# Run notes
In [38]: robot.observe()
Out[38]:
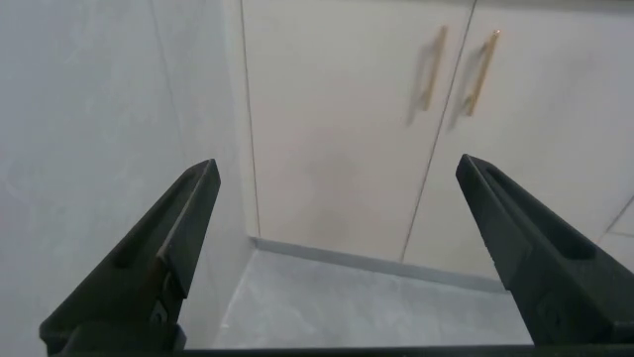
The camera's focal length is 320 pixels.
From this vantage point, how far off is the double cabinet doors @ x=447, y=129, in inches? About 23.9 inches.
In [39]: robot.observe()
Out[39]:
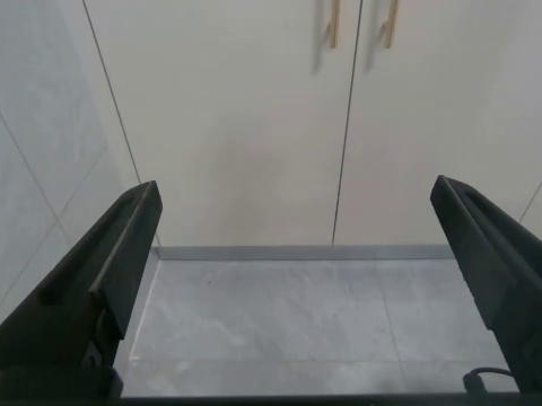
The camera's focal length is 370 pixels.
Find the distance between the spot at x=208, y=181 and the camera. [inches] About 27.3 inches.
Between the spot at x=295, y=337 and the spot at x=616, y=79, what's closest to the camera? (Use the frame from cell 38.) The spot at x=616, y=79.
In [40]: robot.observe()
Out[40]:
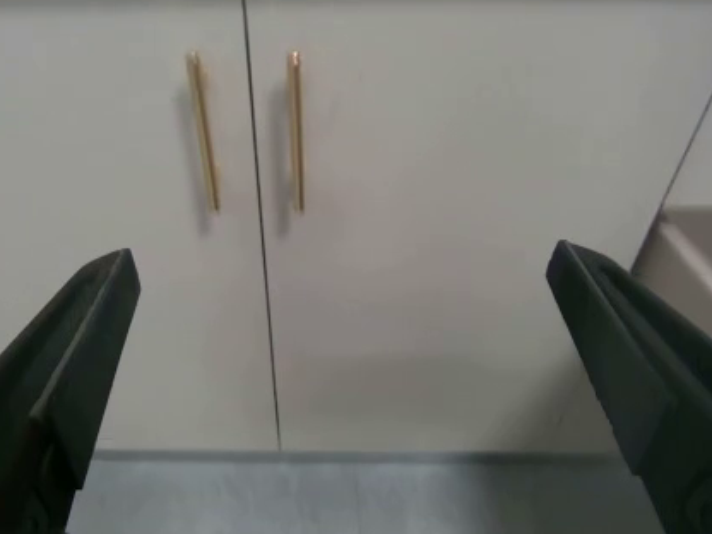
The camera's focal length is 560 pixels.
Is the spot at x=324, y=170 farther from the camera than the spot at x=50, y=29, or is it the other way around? The spot at x=324, y=170.
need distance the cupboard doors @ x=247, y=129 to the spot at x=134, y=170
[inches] About 4.4 inches.
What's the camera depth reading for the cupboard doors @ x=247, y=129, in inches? About 18.1 inches.
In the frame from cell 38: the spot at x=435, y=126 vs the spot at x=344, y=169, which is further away The spot at x=344, y=169.
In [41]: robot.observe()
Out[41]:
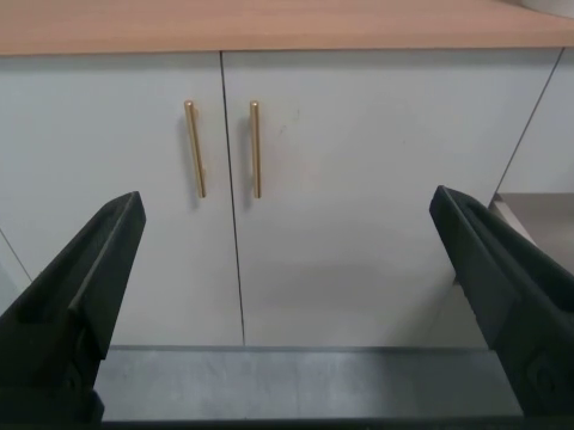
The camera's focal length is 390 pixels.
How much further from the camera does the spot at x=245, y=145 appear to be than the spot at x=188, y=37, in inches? About 4.0 inches.
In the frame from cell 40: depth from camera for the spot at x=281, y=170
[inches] About 19.3 inches.
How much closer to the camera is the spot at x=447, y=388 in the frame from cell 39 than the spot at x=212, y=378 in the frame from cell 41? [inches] 7.3 inches.
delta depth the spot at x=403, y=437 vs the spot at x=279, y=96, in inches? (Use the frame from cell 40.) About 13.2 inches.
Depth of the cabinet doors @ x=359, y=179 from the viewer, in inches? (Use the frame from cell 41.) About 21.2 inches.
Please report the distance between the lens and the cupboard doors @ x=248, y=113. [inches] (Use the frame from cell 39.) About 23.6 inches.
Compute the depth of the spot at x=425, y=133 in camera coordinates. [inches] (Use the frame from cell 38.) About 24.4 inches.
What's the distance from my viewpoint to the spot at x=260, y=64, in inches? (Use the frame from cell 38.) About 23.7 inches.
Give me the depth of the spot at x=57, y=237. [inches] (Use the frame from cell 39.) About 20.5 inches.
